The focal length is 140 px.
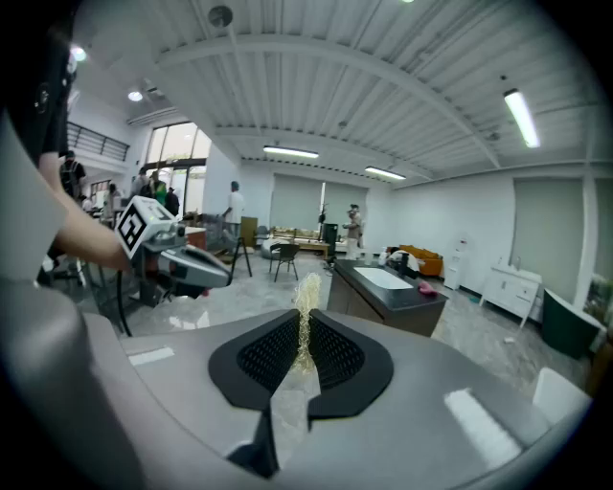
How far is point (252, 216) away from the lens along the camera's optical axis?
4.66 m

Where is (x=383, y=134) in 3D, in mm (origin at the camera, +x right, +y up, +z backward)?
(1427, 1965, -2185)

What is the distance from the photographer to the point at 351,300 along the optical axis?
90.2 centimetres

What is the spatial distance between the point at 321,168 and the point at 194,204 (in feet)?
15.39

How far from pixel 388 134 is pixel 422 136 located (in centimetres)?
65.1

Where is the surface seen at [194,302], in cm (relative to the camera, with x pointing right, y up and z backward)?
(-135.9, -77.4, -140.4)

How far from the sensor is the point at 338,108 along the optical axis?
1.76 m

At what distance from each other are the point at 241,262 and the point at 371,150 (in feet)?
12.50

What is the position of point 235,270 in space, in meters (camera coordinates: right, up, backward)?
(-1.373, -0.598, -2.547)

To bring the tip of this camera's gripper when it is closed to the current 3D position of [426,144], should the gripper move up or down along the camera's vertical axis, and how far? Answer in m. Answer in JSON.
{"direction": "up", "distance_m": 1.908}

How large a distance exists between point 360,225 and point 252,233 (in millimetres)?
3192

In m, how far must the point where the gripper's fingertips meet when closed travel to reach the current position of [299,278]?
2.60

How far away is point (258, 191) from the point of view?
181.20 inches

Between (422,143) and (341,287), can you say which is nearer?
(341,287)

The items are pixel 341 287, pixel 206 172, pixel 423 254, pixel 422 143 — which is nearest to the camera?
pixel 341 287

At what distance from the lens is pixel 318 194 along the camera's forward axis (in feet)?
16.19

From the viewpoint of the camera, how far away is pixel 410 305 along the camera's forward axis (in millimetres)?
567

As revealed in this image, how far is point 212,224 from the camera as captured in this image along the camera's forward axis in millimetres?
3891

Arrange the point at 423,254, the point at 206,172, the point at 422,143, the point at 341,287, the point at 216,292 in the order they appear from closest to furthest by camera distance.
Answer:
1. the point at 341,287
2. the point at 216,292
3. the point at 422,143
4. the point at 423,254
5. the point at 206,172

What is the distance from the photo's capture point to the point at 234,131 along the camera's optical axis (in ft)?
7.65

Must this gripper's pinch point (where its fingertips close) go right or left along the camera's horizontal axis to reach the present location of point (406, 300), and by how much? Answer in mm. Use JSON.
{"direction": "right", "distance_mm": 501}

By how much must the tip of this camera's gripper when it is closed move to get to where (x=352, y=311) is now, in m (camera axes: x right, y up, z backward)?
(0.300, -0.417, -0.750)

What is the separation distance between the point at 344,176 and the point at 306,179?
52.20 inches

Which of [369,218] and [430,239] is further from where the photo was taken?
[369,218]

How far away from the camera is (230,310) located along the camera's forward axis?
1441mm

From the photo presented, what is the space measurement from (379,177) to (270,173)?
12.487 feet

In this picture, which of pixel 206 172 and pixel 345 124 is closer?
pixel 345 124
